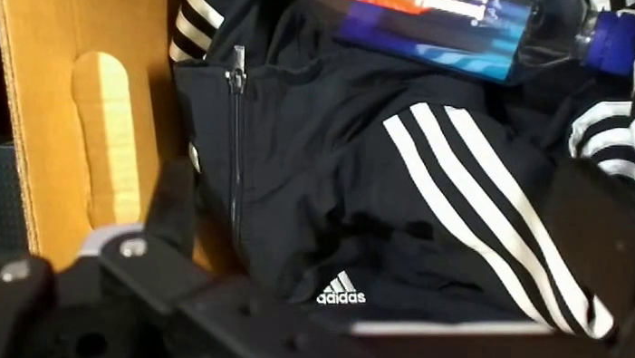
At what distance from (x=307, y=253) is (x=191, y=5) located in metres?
0.186

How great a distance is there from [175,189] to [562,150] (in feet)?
1.013

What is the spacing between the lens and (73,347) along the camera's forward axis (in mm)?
112

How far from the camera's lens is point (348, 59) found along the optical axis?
41.6 cm

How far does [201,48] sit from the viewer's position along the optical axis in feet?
1.425

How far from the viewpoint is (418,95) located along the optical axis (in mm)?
416

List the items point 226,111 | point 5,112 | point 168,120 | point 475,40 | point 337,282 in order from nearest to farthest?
1. point 475,40
2. point 226,111
3. point 168,120
4. point 337,282
5. point 5,112

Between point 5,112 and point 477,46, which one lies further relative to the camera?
point 5,112

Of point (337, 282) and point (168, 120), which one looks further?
point (337, 282)

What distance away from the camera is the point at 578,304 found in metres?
0.366

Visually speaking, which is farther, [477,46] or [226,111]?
[226,111]

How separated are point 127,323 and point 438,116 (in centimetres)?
31.6

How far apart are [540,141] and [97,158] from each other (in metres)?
0.255

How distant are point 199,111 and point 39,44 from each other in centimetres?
10.4

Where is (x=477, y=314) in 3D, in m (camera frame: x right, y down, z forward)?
(0.100, 0.085, 0.439)

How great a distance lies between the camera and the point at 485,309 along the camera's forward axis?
43.8cm

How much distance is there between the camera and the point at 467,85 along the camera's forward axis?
0.403 m

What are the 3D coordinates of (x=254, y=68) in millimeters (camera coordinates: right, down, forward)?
(-38, -68, 399)

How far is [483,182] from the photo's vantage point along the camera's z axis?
38.3cm

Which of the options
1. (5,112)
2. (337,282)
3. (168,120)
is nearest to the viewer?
(168,120)

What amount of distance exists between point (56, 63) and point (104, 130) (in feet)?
0.145

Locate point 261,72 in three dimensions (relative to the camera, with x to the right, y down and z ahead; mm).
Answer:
(-34, -65, 398)

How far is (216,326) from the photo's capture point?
0.090 metres
